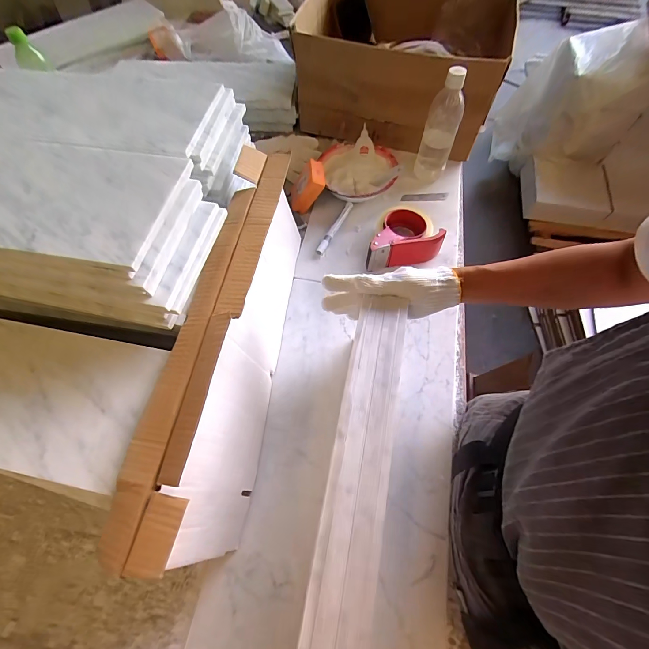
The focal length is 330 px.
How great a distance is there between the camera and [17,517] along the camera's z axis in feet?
1.569

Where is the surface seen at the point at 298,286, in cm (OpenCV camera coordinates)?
(-5.2, -7.4, 65.3)

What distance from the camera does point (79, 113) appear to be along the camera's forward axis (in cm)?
49.0

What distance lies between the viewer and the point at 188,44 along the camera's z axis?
1.220 m

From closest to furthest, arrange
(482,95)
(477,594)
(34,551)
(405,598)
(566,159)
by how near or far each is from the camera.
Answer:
(477,594), (405,598), (34,551), (482,95), (566,159)

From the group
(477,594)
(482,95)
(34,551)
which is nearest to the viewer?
(477,594)

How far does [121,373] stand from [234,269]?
179 millimetres

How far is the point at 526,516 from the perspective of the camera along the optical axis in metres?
0.230

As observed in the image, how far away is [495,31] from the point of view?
0.728 metres

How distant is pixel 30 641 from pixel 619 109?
78.99 inches

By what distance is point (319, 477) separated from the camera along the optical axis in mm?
477

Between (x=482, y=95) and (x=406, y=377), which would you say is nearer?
(x=406, y=377)

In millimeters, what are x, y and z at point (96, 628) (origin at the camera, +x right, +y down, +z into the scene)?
(-284, 378, 415)

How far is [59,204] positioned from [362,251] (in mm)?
493

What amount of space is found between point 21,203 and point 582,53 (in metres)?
1.758

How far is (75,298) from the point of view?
402 mm

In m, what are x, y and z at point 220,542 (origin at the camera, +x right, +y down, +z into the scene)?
(-0.128, 0.268, 0.409)

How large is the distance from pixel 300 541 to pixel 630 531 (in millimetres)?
383

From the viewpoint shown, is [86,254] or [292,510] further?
[292,510]

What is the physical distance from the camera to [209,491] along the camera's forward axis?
0.383m

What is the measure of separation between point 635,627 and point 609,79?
1.659m

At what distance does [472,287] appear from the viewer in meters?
0.425

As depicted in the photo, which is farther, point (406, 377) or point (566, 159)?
point (566, 159)
